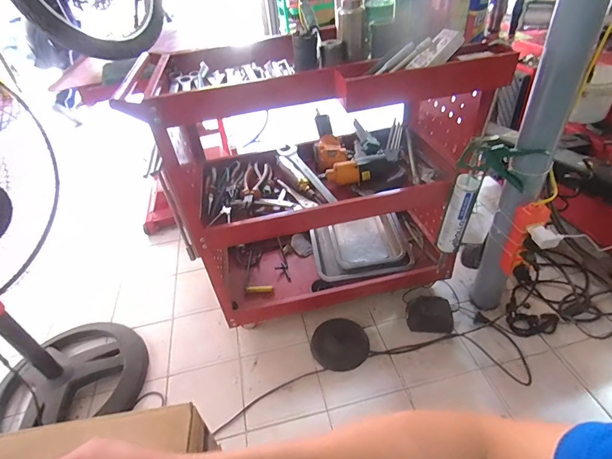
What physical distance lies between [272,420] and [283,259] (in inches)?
18.75

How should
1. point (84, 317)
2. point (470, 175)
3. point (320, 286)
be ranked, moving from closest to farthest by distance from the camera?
point (470, 175)
point (320, 286)
point (84, 317)

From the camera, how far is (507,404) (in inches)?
31.83

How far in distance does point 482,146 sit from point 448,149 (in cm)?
16.0

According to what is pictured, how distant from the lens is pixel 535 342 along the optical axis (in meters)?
0.919

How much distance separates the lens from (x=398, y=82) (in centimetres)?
58.4

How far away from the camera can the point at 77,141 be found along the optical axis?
221.7 centimetres

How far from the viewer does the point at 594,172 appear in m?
0.876

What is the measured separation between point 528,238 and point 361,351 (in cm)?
49.4

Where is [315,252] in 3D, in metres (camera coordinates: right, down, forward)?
(0.028, 0.071, 1.097)

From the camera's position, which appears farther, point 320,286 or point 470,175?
point 320,286

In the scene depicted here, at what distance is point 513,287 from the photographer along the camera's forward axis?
1035 millimetres

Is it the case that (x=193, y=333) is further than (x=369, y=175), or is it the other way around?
(x=193, y=333)

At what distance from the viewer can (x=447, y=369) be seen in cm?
89.0

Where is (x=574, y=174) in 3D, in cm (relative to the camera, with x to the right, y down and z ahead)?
(65.7, -13.5, 88.2)

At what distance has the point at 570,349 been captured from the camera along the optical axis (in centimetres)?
88.8

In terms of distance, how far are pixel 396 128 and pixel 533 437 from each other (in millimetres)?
921

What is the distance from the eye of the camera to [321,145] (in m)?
1.008

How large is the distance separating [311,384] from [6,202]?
29.28 inches

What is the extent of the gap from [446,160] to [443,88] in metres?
0.347

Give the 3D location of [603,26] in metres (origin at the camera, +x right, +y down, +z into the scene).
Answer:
(0.485, -0.332, 0.589)

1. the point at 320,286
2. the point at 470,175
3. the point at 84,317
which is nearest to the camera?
the point at 470,175
